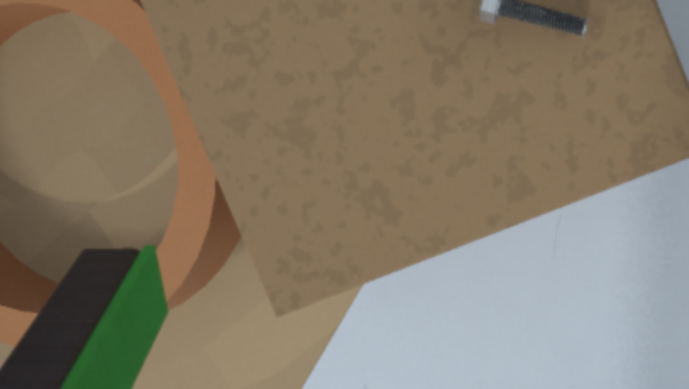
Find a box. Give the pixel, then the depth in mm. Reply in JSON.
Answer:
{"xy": [396, 54], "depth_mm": 166}

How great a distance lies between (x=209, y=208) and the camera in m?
0.213

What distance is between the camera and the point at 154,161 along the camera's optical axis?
0.796ft

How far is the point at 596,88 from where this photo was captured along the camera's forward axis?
156mm

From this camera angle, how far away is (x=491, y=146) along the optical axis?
6.42 inches

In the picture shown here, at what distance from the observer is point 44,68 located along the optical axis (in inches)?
9.79

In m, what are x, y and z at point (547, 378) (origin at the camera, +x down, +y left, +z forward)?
(0.047, -0.052, 0.217)

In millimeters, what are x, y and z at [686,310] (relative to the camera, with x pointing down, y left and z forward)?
(29, -84, 205)

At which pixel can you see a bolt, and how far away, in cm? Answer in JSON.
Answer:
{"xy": [527, 12], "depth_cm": 15.3}

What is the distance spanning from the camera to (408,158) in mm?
168

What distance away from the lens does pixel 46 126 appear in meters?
0.251

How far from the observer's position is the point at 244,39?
17.5 centimetres
